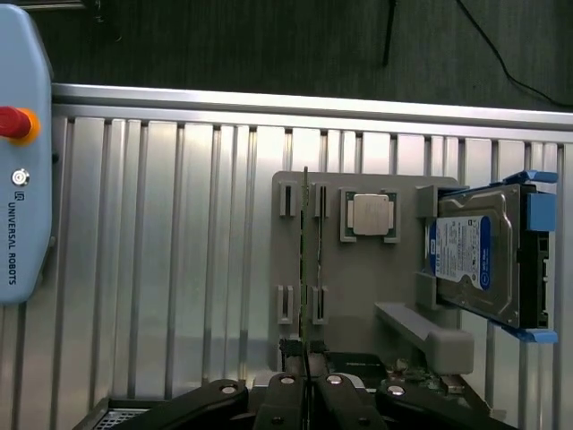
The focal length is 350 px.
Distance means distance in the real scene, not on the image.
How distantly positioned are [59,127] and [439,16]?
4.573ft

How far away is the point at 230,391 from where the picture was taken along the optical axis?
99mm

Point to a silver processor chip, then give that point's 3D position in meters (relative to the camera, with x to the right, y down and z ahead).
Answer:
[372, 216], at (0.092, -0.003, 0.375)

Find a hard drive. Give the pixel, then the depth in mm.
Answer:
(484, 255), 279 mm

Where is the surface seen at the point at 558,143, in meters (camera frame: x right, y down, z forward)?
(0.323, -0.089, 0.413)

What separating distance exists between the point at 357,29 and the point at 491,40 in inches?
20.37

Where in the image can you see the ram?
[306,259]

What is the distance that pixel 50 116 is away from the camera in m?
0.346

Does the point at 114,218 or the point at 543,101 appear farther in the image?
the point at 543,101

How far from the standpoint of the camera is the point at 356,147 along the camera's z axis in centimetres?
40.2

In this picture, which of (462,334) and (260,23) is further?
(260,23)

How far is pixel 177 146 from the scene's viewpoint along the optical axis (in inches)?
15.33

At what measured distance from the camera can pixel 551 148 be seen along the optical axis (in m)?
0.410

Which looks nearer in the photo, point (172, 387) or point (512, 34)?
point (172, 387)

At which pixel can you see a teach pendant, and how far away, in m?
[21,161], 0.338 m

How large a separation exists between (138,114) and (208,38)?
100.4 centimetres

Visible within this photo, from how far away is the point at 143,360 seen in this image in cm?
37.6

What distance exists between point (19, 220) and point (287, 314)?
27.9 centimetres

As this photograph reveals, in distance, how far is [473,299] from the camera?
0.961ft

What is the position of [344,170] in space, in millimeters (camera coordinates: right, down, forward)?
(65, -54, 395)

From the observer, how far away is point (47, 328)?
372 millimetres
